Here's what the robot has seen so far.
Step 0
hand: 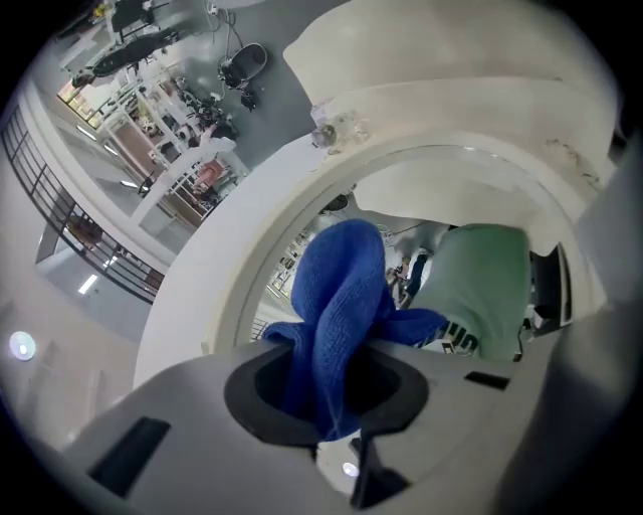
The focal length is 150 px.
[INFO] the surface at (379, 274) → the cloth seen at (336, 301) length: 3.1 cm
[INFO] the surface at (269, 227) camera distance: 26.9 cm
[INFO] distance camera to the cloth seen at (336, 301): 8.7 cm
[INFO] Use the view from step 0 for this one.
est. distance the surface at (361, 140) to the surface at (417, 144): 15.5 cm
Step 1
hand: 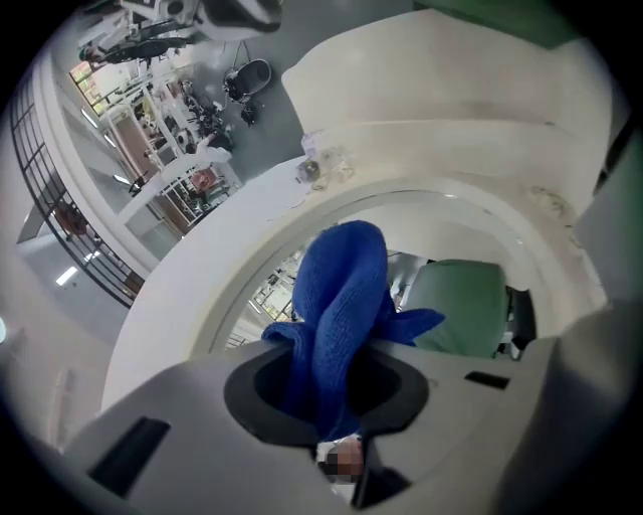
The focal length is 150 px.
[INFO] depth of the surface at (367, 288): 8.5 cm
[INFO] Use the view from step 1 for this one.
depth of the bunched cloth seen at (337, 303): 8.5 cm
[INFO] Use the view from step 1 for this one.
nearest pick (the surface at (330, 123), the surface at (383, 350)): The surface at (383, 350)
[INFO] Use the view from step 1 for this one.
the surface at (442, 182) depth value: 24.2 cm
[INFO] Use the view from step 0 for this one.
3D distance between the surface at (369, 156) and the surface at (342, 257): 32.0 cm
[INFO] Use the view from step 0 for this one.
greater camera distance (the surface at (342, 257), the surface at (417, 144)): The surface at (417, 144)
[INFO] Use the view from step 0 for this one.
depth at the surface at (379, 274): 9.0 cm
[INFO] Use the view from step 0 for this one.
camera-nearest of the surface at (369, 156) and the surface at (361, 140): The surface at (369, 156)
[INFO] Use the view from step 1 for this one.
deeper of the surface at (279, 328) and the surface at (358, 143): The surface at (358, 143)
